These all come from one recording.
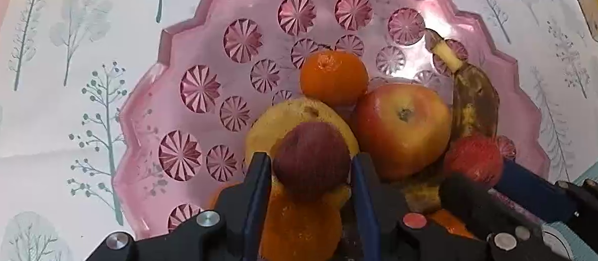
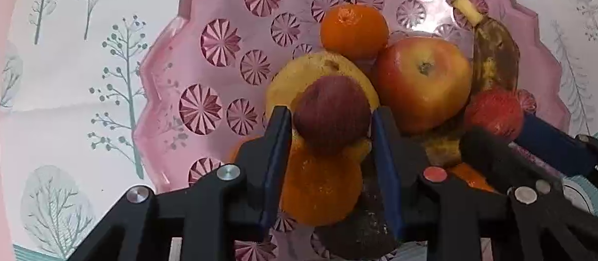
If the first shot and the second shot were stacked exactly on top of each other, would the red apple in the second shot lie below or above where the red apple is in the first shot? above
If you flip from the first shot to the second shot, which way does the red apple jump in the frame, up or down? up
